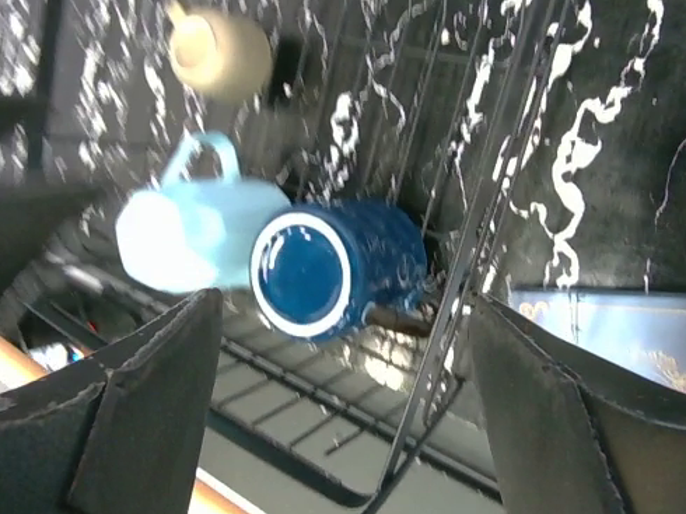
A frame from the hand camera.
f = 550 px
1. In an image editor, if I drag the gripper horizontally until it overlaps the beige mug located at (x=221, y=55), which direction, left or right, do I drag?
left
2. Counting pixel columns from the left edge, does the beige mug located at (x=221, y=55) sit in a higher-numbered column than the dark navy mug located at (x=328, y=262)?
no
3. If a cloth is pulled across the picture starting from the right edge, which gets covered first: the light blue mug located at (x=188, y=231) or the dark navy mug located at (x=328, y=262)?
the dark navy mug
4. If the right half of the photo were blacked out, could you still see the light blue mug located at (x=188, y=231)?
yes
